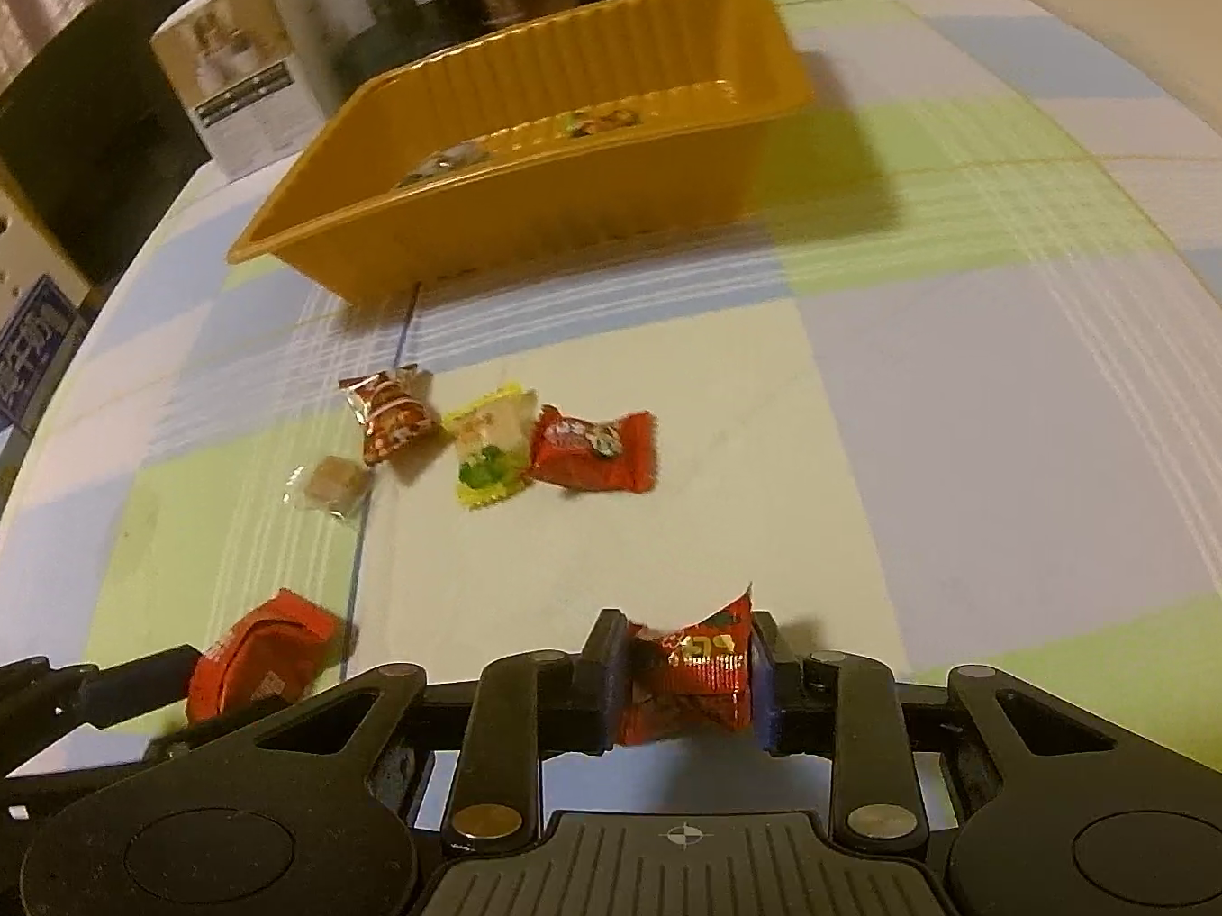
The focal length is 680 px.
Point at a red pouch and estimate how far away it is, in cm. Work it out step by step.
Pixel: (573, 454)
Endpoints: (531, 445), (655, 455)
Span in the image = √((655 − 531)² + (455 − 445)²) = 124 px
True span ≈ 3.9 cm
Depth = focal length × true span ÷ span in the image = 680 × 3.9 ÷ 124 = 21.4 cm
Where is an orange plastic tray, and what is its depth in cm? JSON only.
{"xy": [702, 55], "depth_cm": 35.7}
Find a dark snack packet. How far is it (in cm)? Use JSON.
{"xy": [692, 674], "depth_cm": 12.5}
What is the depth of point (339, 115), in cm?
33.9
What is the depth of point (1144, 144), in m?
0.269
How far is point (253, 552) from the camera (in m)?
0.231
